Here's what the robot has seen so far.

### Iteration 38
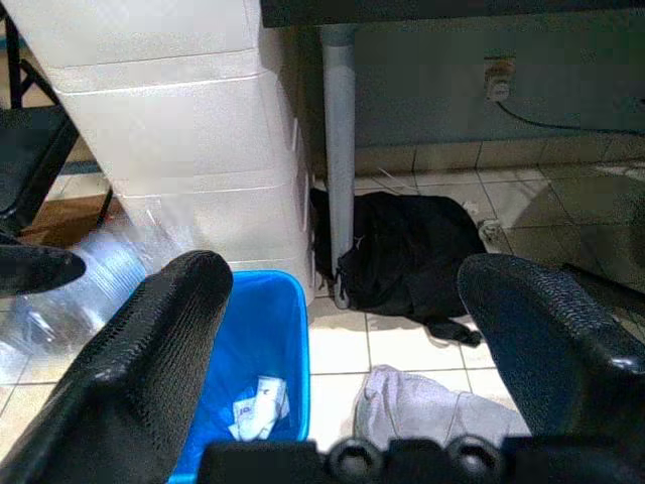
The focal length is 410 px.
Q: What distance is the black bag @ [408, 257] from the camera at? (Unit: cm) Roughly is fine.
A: 86
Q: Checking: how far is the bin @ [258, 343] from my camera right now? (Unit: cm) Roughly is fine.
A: 73

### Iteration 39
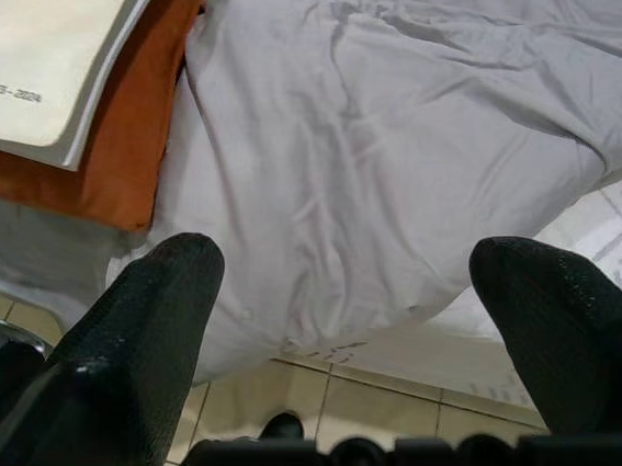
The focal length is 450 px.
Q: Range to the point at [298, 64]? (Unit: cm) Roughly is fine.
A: 34
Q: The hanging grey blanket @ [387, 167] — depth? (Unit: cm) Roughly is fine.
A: 32
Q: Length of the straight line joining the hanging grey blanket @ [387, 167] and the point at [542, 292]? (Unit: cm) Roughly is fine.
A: 25
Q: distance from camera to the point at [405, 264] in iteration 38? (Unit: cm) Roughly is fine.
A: 85
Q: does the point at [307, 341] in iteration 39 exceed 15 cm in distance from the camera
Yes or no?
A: Yes
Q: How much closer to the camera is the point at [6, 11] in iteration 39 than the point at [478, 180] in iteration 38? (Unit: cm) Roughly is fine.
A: 87
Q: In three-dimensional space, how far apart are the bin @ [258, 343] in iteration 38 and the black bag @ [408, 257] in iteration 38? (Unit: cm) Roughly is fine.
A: 35
